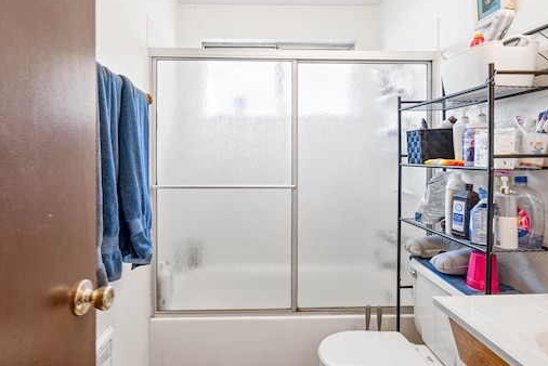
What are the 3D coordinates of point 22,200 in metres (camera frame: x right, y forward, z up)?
(-0.37, 0.48, -0.03)

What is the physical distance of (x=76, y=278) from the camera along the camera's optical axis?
2.02 ft

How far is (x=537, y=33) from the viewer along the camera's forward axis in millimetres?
1164

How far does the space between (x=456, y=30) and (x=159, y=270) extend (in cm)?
193

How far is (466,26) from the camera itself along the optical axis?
1.56m

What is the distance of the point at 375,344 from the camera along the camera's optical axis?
151cm

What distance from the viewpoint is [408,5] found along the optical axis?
2086mm

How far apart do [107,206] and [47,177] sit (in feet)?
1.67

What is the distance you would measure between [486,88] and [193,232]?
1.45m

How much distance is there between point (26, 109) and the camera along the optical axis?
48cm

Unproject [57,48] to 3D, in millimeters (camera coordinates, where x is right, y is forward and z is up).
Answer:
(-367, 543, 229)

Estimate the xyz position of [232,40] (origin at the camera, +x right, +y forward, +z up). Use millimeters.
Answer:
(-324, 2527, 1100)

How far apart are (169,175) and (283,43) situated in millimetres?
1475

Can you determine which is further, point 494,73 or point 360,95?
point 360,95

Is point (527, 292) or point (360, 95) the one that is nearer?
point (527, 292)

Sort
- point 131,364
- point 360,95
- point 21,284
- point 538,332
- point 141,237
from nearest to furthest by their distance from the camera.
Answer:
1. point 21,284
2. point 538,332
3. point 141,237
4. point 131,364
5. point 360,95

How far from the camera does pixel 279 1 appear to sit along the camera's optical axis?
2454 mm

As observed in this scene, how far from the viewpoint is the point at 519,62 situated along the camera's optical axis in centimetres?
108

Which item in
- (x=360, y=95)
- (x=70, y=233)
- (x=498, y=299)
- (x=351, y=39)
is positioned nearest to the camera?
(x=70, y=233)

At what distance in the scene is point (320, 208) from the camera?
6.09 feet

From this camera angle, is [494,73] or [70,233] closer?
[70,233]

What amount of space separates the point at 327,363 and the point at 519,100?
1214 mm

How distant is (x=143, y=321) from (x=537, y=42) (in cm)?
196
